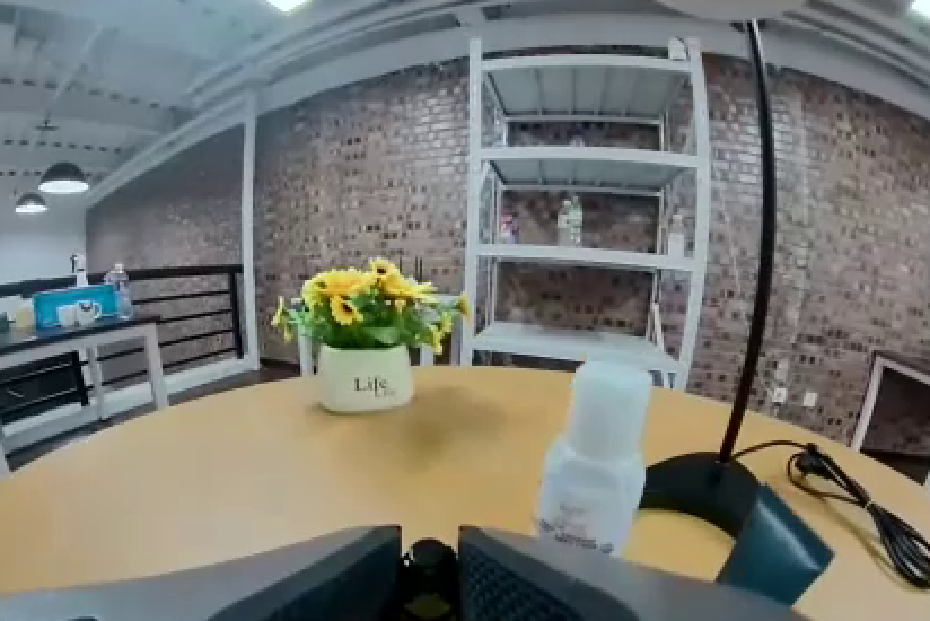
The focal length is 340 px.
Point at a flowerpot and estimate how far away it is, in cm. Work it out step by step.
Pixel: (353, 380)
Opposite edges: (317, 379), (411, 379)
Size in the image = 411 − 317 = 94 px
Physical size ≈ 11.9 cm
Distance from the camera = focal length × physical size ÷ size in the image = 340 × 11.9 ÷ 94 = 43.0 cm
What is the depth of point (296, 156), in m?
2.563
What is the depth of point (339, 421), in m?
0.390
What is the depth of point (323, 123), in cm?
239.7
